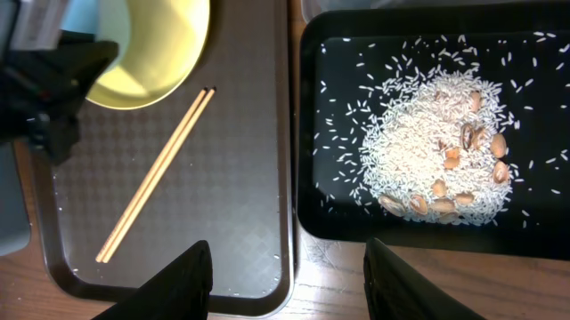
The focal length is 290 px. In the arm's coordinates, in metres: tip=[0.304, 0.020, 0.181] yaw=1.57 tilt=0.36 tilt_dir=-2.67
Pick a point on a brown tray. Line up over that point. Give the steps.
Brown tray: at (218, 203)
Where the gripper would land: (316, 173)
Gap right in the picture ≈ -0.102 m
Gap up in the picture ≈ -0.035 m
Picture right, in the arm's axes = (cos(yaw), sin(yaw)) = (cos(1.57), sin(1.57)) = (0.001, 1.000)
Picture up, in the arm's axes = (-sin(yaw), cos(yaw)) = (-1.000, 0.001)
Move = gap right × picture right + gap up × picture up = -0.102 × (0.001, 1.000) + (-0.035) × (-1.000, 0.001) = (0.035, -0.102) m
Target = tip + move = (0.304, 0.020) + (0.035, -0.102) = (0.339, -0.082) m
Distance to move = √(0.035² + (-0.102)²) = 0.108 m
Lined up already (within 0.02 m)? 0.108 ≥ 0.02, so no
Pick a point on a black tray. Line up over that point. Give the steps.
Black tray: at (490, 23)
Where the gripper would land: (316, 173)
Gap right in the picture ≈ 0.136 m
Gap up in the picture ≈ 0.129 m
Picture right, in the arm's axes = (cos(yaw), sin(yaw)) = (cos(1.57), sin(1.57)) = (0.001, 1.000)
Picture up, in the arm's axes = (-sin(yaw), cos(yaw)) = (-1.000, 0.001)
Move = gap right × picture right + gap up × picture up = 0.136 × (0.001, 1.000) + 0.129 × (-1.000, 0.001) = (-0.129, 0.136) m
Target = tip + move = (0.304, 0.020) + (-0.129, 0.136) = (0.175, 0.156) m
Distance to move = √((-0.129)² + 0.136²) = 0.187 m
Lined up already (within 0.02 m)? 0.187 ≥ 0.02, so no
